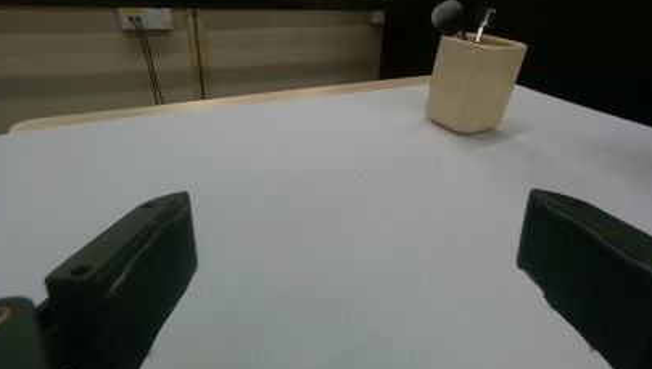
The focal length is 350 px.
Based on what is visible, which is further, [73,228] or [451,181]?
[451,181]

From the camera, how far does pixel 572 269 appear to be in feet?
0.256

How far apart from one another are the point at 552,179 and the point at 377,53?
170.2 centimetres

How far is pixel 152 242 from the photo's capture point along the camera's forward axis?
69 mm

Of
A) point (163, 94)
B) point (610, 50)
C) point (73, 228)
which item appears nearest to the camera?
point (73, 228)

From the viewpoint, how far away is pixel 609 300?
69mm

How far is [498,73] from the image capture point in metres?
0.402

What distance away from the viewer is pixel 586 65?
854 millimetres

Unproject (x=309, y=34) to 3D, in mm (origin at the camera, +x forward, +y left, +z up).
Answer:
(1649, 77, 710)

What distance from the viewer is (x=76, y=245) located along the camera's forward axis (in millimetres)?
238

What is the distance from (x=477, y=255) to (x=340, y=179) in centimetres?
13.6

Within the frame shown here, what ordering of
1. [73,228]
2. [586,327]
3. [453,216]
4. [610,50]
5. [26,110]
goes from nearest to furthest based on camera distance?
[586,327], [73,228], [453,216], [610,50], [26,110]

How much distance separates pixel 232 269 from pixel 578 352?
21.0cm

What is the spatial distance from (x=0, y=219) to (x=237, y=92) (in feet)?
4.755

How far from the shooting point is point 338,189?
320 millimetres

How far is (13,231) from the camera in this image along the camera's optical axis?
9.64 inches

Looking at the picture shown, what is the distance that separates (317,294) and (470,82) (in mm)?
317

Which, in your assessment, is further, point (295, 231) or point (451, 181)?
point (451, 181)

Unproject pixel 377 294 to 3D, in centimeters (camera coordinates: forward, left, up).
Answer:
(22.2, -3.3, -6.9)

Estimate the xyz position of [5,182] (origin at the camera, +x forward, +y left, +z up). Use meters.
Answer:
(0.290, 0.271, 0.001)

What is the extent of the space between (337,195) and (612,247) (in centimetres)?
24.7

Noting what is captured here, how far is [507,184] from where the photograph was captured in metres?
0.350

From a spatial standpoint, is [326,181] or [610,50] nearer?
[326,181]
